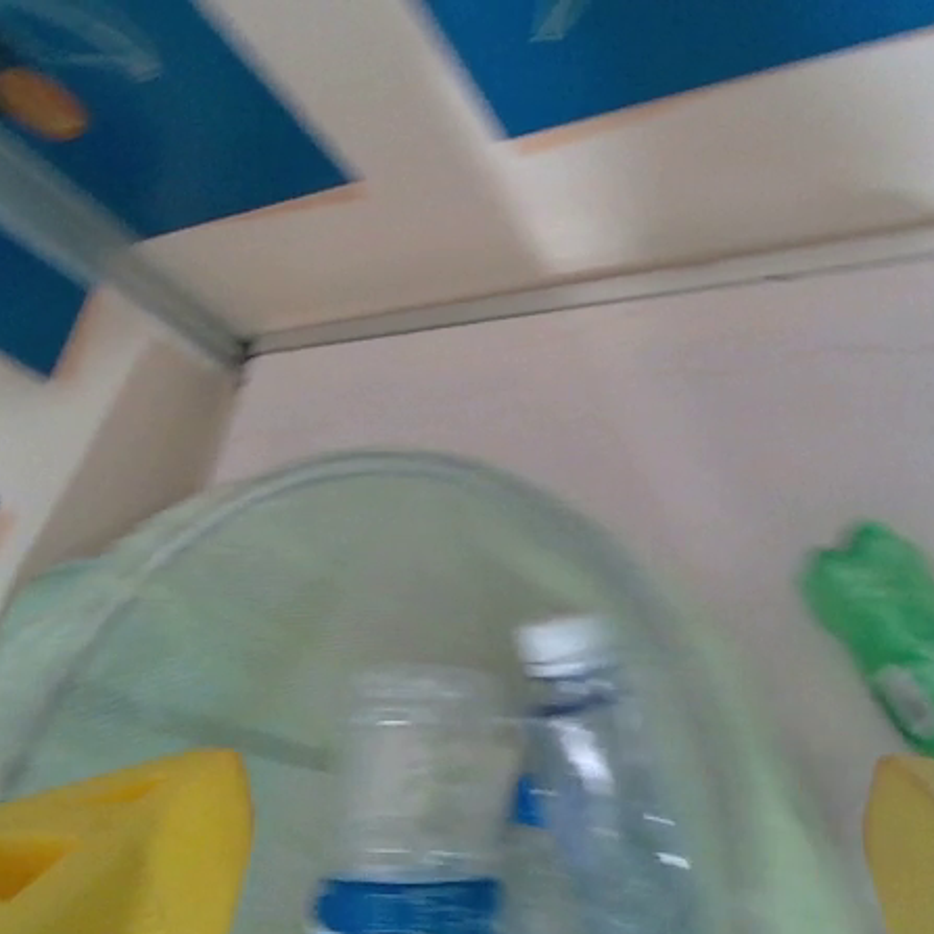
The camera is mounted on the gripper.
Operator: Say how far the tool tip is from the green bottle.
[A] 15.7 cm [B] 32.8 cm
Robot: B
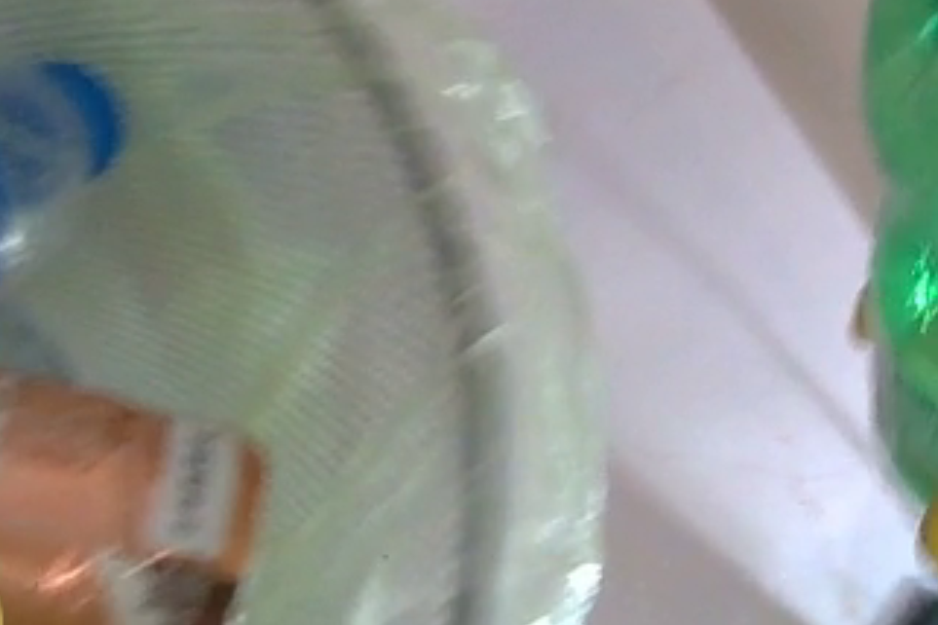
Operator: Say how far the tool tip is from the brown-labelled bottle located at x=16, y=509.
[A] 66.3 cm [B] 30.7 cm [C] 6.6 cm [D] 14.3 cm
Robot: D
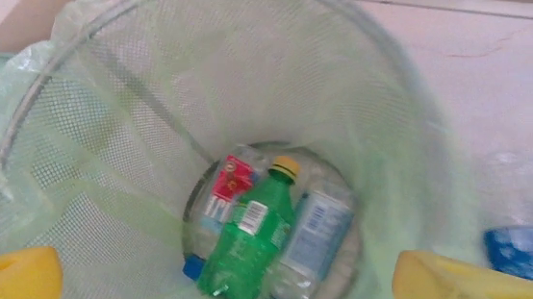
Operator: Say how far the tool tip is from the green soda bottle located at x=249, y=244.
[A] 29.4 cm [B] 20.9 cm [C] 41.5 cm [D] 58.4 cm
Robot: A
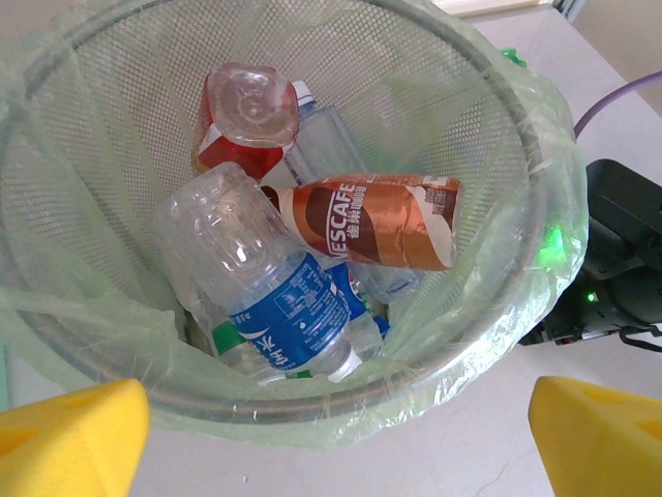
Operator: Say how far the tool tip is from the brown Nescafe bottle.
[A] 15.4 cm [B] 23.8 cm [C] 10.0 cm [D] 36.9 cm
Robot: A
